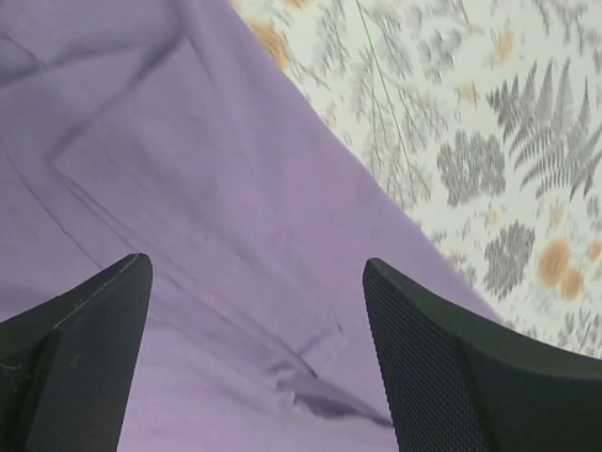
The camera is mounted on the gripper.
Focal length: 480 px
Distance from camera: which is greater, the spot at (207,307) or the spot at (499,209)? The spot at (499,209).
What's the 3D distance the spot at (499,209) to the spot at (304,126)? Roughly is fine. 18 cm.
In this picture, how far from the camera is the spot at (143,37)? Roughly is fine. 22 cm.
Estimate how far the spot at (207,307) lies from the spot at (275,240) in the physical scene. Roughly is fine. 5 cm.
What is the true 3D distance from the spot at (143,37) to the spot at (63,388)? Roughly is fine. 18 cm.
How far does the camera sit from the spot at (539,6)? Roughly is fine. 34 cm.
